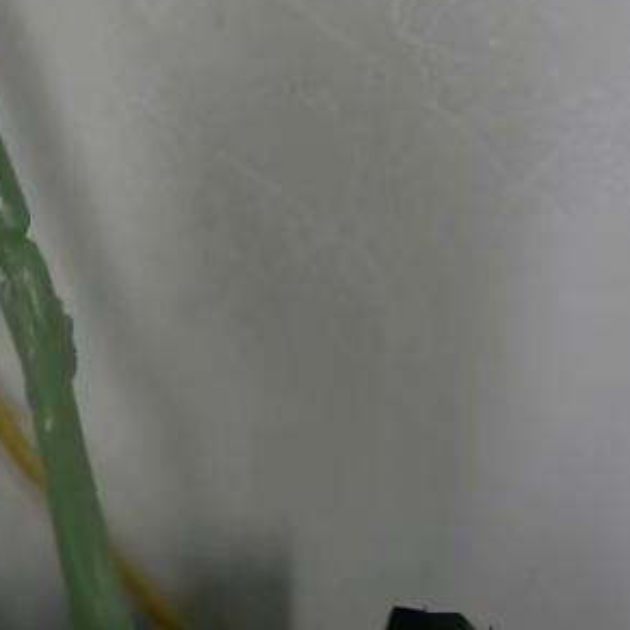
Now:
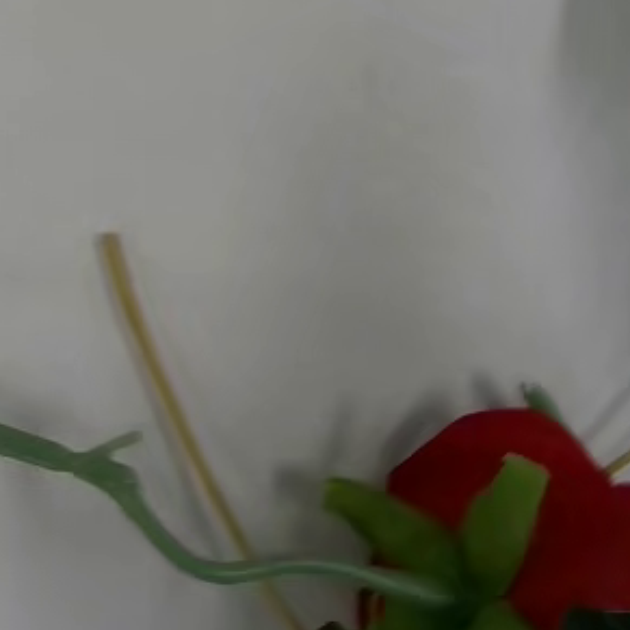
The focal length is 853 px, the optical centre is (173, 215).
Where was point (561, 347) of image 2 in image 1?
out of view
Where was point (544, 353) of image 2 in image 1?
out of view
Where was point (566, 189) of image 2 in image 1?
out of view
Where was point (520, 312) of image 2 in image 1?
out of view
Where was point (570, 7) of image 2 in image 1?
out of view
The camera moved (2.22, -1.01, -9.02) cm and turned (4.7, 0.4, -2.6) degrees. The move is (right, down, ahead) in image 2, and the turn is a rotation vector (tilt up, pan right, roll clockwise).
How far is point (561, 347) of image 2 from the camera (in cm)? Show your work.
Same point in image 1: out of view, so can't triangulate
Depth by eye: about 22.1 cm
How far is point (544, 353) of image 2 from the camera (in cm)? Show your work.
Same point in image 1: out of view, so can't triangulate
Depth by eye: about 22.0 cm
